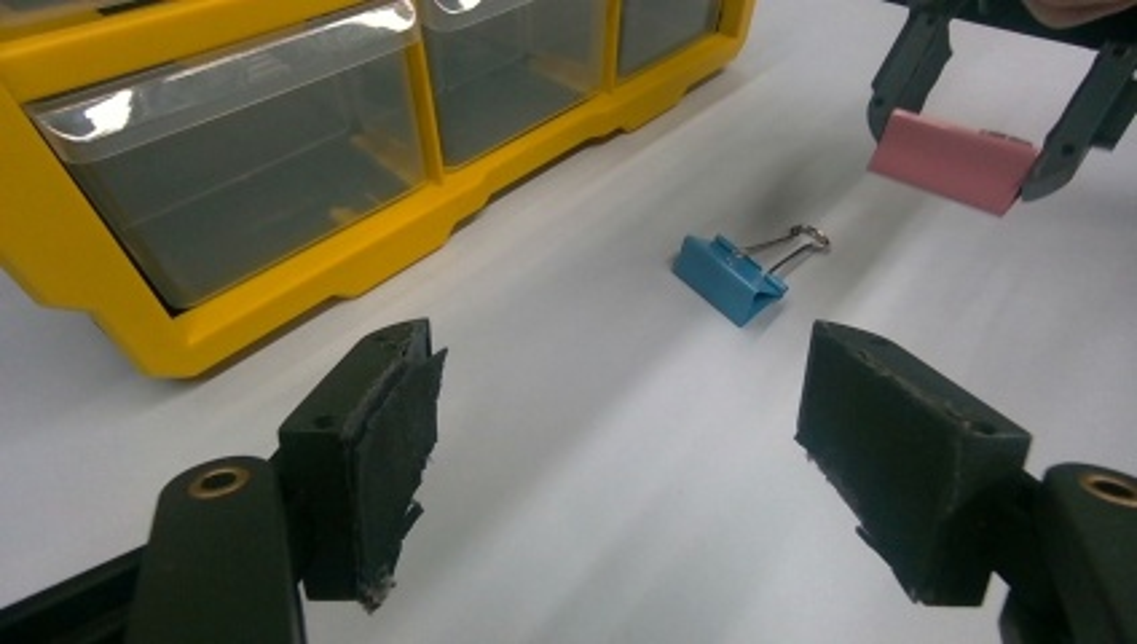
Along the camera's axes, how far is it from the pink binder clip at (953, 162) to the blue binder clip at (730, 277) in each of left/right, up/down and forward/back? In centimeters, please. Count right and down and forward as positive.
(-5.1, 3.1, 6.6)
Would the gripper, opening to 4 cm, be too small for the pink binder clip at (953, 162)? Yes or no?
no
